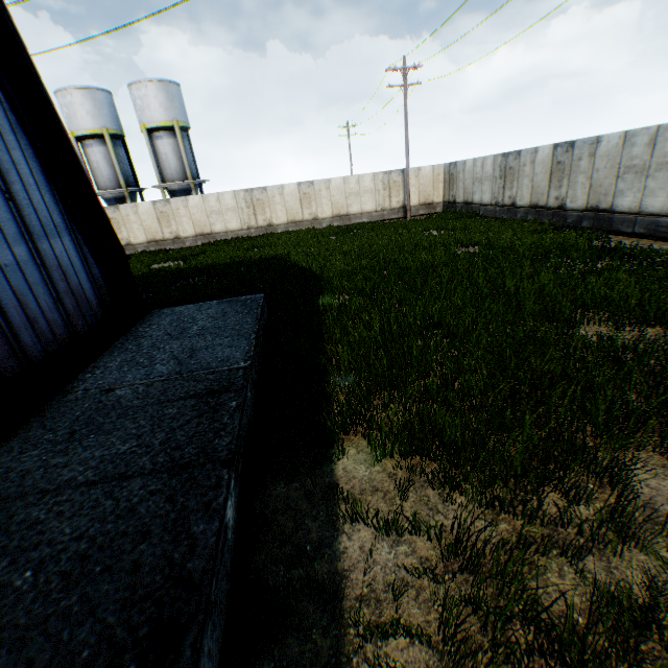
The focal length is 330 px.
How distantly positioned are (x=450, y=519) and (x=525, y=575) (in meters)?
0.86

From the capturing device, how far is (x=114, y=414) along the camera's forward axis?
15.1ft

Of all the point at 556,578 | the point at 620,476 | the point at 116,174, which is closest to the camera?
the point at 556,578

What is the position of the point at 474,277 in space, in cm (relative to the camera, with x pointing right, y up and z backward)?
(403, 163, -959)

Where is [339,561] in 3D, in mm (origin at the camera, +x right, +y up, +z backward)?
(54, -2121, -3121)

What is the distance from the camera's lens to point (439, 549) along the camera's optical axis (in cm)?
287

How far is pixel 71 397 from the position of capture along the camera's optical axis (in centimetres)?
521

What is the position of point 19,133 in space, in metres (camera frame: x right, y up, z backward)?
(-5.58, 3.56, -5.92)

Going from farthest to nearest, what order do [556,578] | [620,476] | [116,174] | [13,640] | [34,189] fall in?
[116,174]
[34,189]
[620,476]
[556,578]
[13,640]

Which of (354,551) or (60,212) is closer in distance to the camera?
(354,551)

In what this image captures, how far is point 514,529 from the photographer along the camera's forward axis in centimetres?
320

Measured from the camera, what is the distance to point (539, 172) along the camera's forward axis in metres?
17.1

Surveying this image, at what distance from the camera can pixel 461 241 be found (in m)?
14.6

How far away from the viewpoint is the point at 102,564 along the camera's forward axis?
2.65 meters

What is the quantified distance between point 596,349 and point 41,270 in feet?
31.1

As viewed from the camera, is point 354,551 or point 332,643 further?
point 354,551

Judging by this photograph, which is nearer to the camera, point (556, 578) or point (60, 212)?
point (556, 578)

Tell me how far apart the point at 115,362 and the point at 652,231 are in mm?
17319

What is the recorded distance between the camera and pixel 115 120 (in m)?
28.7

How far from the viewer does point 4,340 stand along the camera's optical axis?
195 inches

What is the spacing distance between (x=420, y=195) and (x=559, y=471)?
2766 cm

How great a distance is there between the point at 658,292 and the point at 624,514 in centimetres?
618

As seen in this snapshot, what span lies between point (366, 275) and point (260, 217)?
18452 millimetres
